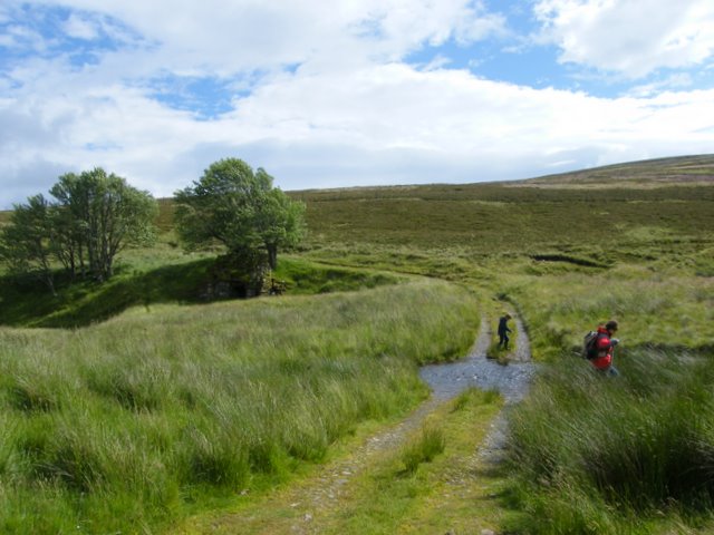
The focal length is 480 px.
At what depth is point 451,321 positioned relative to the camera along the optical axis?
19188 mm

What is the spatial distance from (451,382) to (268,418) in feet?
23.1

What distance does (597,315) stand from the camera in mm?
18719

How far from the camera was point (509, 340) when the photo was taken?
17.8m

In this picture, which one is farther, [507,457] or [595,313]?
[595,313]

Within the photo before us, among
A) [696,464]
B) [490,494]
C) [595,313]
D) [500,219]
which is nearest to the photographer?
[696,464]

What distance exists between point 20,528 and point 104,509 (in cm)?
75

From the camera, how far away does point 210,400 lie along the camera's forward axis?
8086 millimetres

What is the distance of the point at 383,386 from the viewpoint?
1046 cm

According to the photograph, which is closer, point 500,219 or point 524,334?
point 524,334

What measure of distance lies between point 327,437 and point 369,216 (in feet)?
210

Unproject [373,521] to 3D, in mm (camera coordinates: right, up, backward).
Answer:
(182, -2855, -5379)

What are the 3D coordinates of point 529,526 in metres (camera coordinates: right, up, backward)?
(1.66, -2.49, -4.60)

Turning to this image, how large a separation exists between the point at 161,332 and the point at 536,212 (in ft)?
200

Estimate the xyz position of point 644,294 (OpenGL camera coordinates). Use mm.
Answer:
(12355, -1176, -20562)

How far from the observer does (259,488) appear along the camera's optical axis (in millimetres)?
6227

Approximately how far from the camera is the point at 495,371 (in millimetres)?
14258

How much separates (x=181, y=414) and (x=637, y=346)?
12.7m

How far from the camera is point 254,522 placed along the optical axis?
5.44m

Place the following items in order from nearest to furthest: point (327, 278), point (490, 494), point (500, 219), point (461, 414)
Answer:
1. point (490, 494)
2. point (461, 414)
3. point (327, 278)
4. point (500, 219)

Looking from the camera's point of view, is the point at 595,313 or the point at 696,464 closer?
the point at 696,464

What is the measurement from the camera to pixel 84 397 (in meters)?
7.76

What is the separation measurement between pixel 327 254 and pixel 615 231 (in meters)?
32.0
